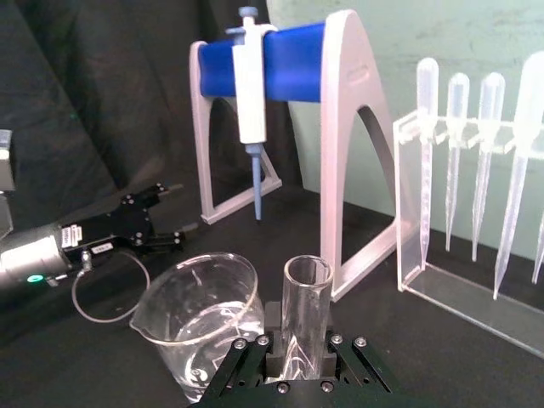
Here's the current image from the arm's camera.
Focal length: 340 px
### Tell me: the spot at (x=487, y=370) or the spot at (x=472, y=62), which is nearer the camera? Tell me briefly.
The closer one is the spot at (x=487, y=370).

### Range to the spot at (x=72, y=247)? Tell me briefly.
The camera is 36.8 centimetres from the spot at (x=72, y=247).

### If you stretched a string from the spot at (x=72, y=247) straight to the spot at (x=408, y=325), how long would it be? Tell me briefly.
roughly 36.4 centimetres

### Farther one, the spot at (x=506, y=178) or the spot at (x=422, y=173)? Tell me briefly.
That would be the spot at (x=506, y=178).

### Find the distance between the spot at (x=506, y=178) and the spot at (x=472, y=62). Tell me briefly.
About 22.3 centimetres.

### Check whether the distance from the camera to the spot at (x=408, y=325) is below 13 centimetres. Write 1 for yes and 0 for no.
0

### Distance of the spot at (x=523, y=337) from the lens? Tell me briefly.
Roughly 28.9 centimetres.

